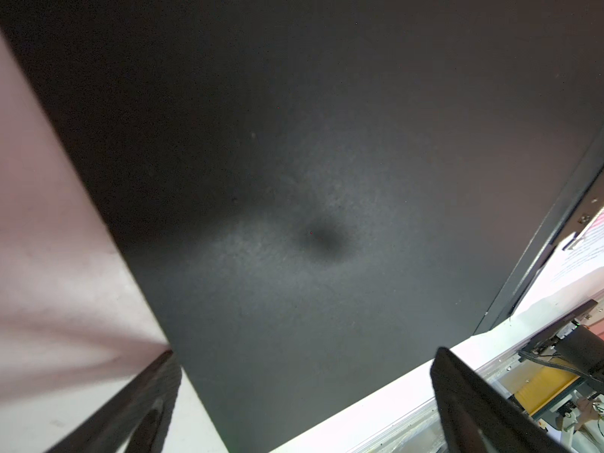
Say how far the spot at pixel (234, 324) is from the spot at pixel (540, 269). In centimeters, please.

Straight line: 25.7 centimeters.

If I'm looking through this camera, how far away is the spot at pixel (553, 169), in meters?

I'd say 0.140 meters.

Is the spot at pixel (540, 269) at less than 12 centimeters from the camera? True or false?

false

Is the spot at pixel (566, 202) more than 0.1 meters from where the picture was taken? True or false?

true

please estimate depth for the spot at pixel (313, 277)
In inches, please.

It's roughly 4.1 inches from the lens.

